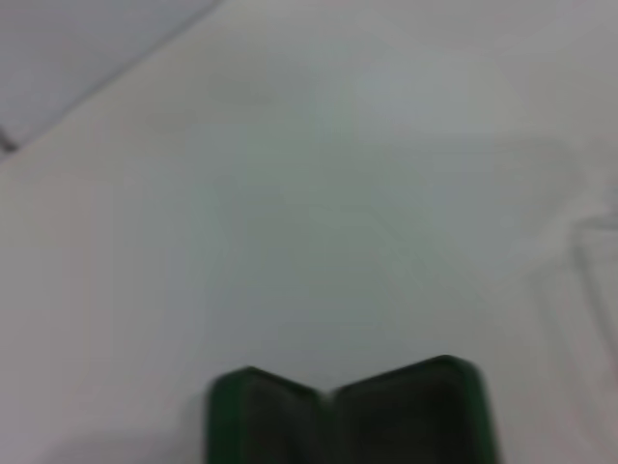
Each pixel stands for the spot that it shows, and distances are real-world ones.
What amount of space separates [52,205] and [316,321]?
15.8 cm

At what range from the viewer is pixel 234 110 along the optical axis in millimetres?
337

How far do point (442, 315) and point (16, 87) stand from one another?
0.24 m

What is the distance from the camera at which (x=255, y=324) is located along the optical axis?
278 mm

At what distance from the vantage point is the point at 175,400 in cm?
26.5

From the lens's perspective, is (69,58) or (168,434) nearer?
(168,434)

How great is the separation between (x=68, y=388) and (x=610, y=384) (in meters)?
0.24

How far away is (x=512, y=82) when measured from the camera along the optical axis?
1.074ft

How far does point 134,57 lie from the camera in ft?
1.16

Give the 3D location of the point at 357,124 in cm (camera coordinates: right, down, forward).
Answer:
(3.0, -6.1, 32.5)

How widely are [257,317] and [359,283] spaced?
0.05 m

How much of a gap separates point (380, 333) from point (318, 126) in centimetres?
12.3

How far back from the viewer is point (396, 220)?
29.6 centimetres

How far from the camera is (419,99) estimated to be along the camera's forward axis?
328 millimetres

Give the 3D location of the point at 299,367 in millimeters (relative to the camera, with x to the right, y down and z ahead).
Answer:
(-1, 60, 267)

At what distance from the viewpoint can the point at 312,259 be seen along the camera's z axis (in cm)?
29.0

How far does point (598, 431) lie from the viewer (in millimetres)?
244

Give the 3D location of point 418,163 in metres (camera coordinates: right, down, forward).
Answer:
(0.061, -0.037, 0.310)

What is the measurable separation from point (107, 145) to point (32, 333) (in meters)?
0.11
